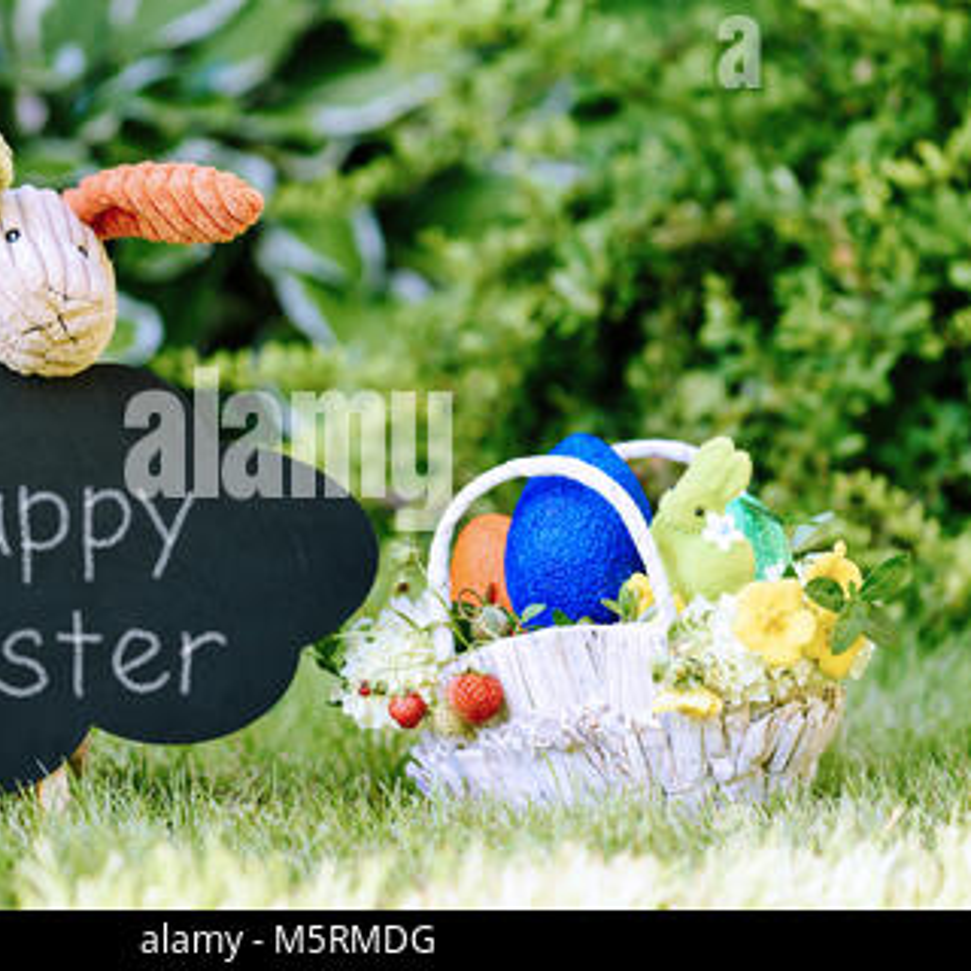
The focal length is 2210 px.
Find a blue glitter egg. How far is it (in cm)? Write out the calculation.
Pixel: (571, 541)
Edge pixels: (544, 626), (599, 438)
Size in pixels = √((599 - 544)² + (626 - 438)²) = 196 px
Real size ≈ 9.7 cm
Depth = focal length × real size / size in pixels = 2210 × 9.7 / 196 = 109.4 cm
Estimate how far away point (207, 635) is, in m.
1.092
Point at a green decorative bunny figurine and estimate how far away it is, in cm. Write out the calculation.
Pixel: (705, 523)
Edge pixels: (696, 596), (714, 438)
Size in pixels = √((714 - 696)² + (596 - 438)²) = 159 px
Real size ≈ 7.9 cm
Depth = focal length × real size / size in pixels = 2210 × 7.9 / 159 = 109.8 cm
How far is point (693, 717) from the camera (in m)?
1.033
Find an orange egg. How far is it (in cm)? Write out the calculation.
Pixel: (480, 559)
Edge pixels: (477, 602), (487, 514)
Size in pixels = √((487 - 477)² + (602 - 514)²) = 89 px
Real size ≈ 4.6 cm
Depth = focal length × real size / size in pixels = 2210 × 4.6 / 89 = 114.2 cm
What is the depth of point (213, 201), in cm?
106.1
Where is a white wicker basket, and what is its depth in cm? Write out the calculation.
Pixel: (605, 693)
Edge pixels: (429, 587), (784, 790)
Size in pixels = √((784 - 429)² + (790 - 587)²) = 409 px
Real size ≈ 19.4 cm
Depth = focal length × real size / size in pixels = 2210 × 19.4 / 409 = 104.8 cm
